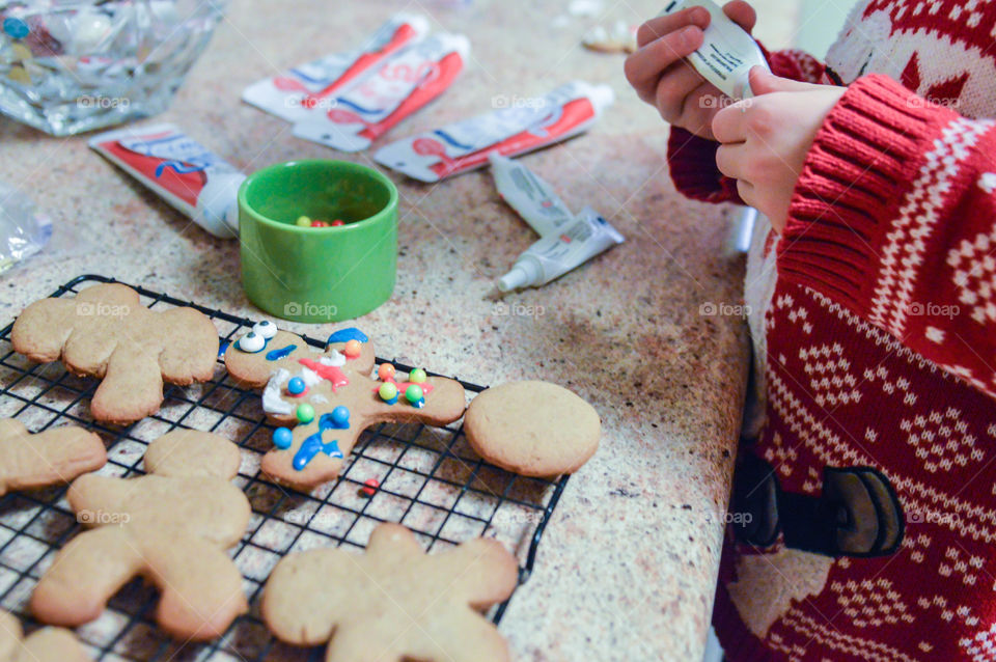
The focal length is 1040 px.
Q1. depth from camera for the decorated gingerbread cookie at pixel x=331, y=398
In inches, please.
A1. 16.6 inches

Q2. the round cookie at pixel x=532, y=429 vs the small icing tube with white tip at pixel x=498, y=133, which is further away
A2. The small icing tube with white tip

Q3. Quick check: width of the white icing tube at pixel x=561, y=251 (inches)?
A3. 0.8 inches

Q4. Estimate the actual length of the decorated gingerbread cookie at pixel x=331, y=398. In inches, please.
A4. 3.7 inches

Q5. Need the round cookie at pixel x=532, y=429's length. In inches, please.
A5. 2.1 inches

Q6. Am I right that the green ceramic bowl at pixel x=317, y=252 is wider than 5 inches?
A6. No

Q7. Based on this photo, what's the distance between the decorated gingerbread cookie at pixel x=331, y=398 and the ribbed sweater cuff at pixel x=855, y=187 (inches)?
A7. 8.6 inches

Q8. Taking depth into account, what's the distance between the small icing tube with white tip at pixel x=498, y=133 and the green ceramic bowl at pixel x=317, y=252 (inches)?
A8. 8.8 inches

